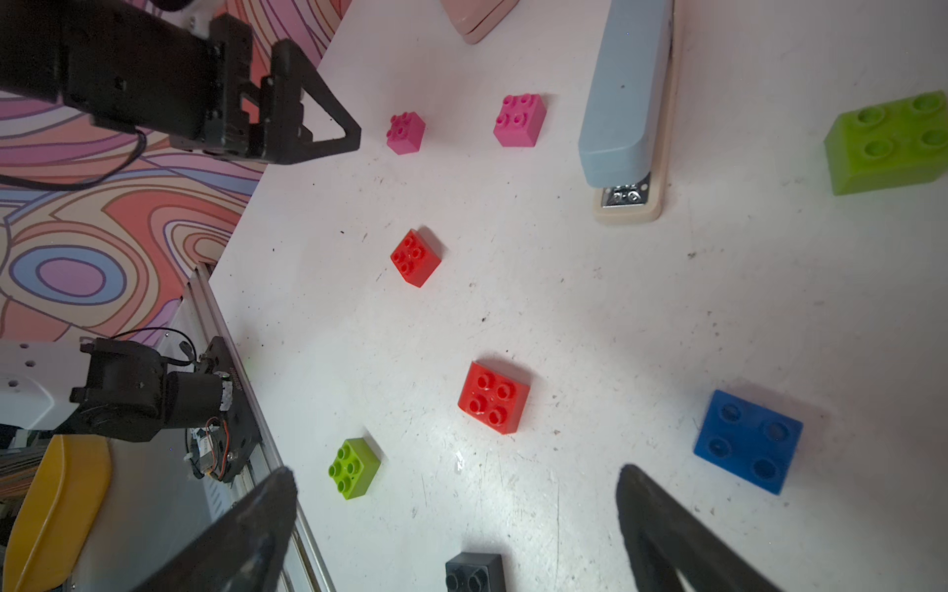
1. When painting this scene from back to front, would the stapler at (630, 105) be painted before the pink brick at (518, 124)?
no
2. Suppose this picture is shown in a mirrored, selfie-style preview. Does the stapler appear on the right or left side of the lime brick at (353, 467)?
left
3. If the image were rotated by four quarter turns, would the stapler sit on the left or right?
right
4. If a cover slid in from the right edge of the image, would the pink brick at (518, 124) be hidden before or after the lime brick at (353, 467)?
before
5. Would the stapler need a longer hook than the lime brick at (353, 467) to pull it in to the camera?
no
